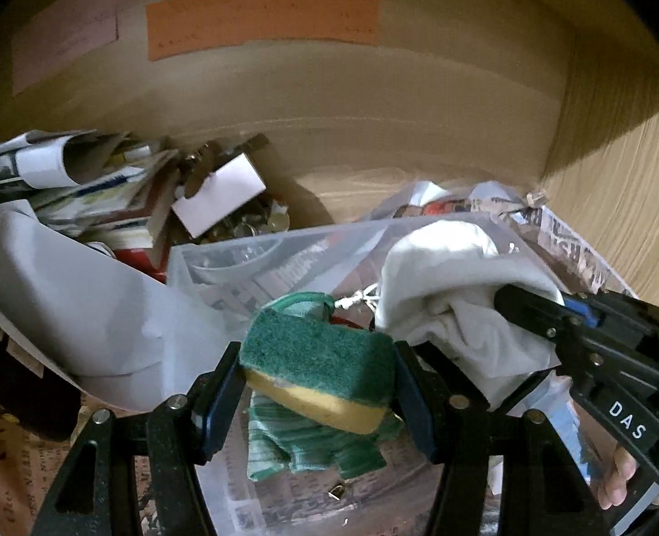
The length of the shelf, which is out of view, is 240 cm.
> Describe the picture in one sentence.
A black gripper holds a green-and-yellow sponge over a clear plastic box with cloth items, inside a larger brown box or drawer.
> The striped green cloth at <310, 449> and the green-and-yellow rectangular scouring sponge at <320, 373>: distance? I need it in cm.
5.0 centimetres.
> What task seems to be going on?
Picking up or placing a sponge
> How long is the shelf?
The shelf is 240 cm long.
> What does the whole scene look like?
A cluttered brown box or drawer holds a clear plastic box, with papers and small items piled at the left and printed newspaper around it. Inside the clear box are a striped green cloth and a crumpled white fabric item. A black gripper reaches in with a green-and-yellow sponge between its jaws, and another black device and some fingertips show at the right.
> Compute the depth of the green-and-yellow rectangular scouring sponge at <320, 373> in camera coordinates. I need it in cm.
9.9 centimetres.
